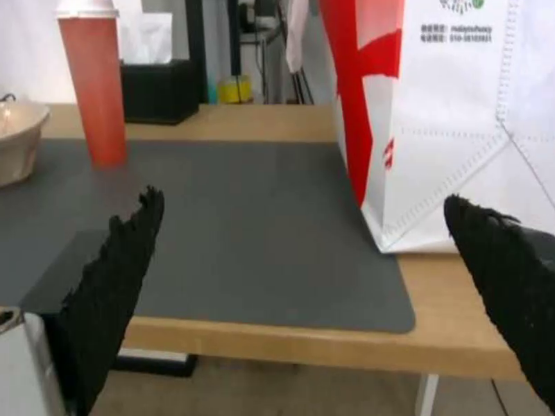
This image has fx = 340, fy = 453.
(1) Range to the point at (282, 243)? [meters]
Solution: 0.381 m from the camera.
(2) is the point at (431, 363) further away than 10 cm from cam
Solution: yes
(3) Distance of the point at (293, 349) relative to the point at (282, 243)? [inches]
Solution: I'd say 4.4 in.
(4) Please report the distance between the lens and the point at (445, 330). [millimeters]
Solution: That's 283 mm.
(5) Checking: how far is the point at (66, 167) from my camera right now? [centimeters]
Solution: Looks like 53.4 cm.
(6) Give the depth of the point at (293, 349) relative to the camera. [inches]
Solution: Around 11.3 in.
